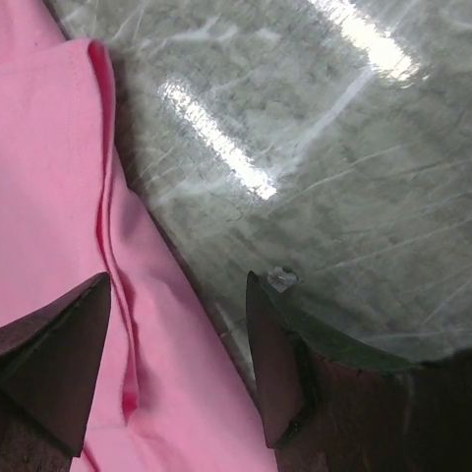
Would turning the camera right reduce the error in centring the pink cloth located at column 4, row 199? -> no
To slide the pink cloth located at column 4, row 199 away from the centre of the photo, which side of it should you push on, right or left? -> right
